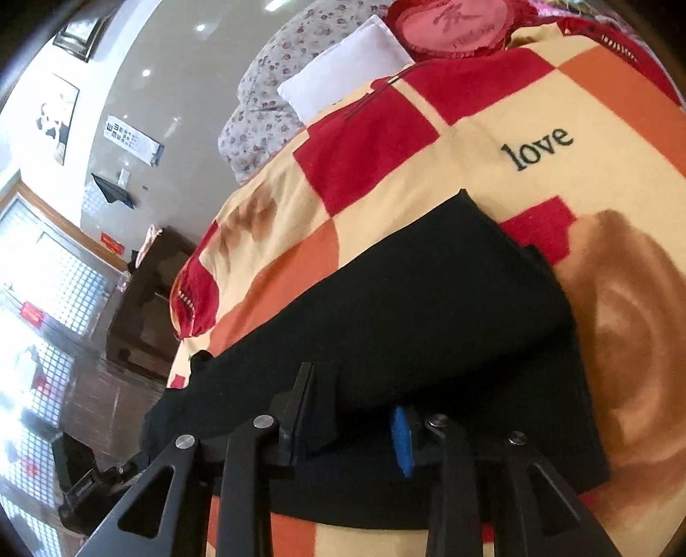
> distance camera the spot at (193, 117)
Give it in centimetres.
93.7 centimetres
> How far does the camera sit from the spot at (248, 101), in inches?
28.1 inches
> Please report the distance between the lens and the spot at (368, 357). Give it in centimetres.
11.4 centimetres
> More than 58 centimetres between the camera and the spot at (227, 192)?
Yep
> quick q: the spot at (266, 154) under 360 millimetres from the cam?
Nope
